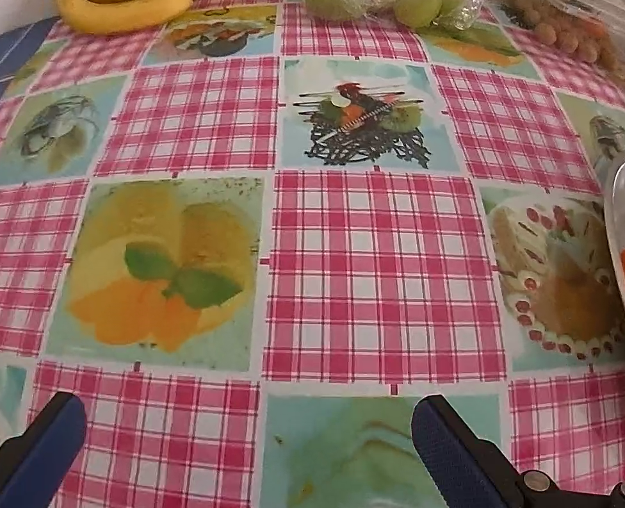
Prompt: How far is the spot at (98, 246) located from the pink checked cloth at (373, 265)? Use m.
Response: about 0.152 m

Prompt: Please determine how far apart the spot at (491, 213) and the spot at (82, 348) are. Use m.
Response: about 0.238 m

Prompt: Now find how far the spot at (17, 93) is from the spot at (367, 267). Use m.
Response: about 0.365 m

